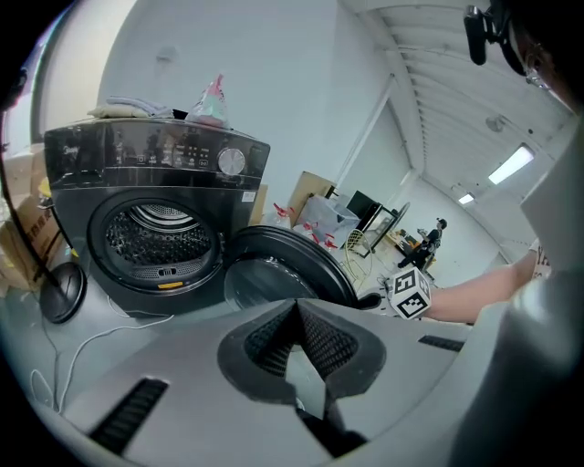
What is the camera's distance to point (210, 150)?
0.25 metres

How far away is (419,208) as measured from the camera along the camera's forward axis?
3840mm

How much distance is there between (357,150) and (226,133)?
1780mm

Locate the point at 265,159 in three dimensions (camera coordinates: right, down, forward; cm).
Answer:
(-7.2, -19.9, 34.8)

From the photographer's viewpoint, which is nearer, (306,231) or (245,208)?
(245,208)

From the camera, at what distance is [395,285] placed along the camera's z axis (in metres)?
0.25

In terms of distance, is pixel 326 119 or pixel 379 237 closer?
pixel 326 119

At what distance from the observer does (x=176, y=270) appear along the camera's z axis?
0.45 meters

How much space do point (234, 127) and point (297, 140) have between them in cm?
55.4

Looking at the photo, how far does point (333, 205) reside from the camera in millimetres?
1734

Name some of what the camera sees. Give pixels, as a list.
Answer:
- open drum (162, 236)

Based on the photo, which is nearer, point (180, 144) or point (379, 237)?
point (180, 144)

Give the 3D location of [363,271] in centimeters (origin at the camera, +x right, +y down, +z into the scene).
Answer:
(121.8, 67.8, 216.1)

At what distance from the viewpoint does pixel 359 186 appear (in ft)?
7.62

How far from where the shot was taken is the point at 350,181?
2.06m

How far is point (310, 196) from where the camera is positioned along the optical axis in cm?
157.8

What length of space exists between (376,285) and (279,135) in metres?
2.47

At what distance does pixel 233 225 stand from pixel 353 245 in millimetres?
2666
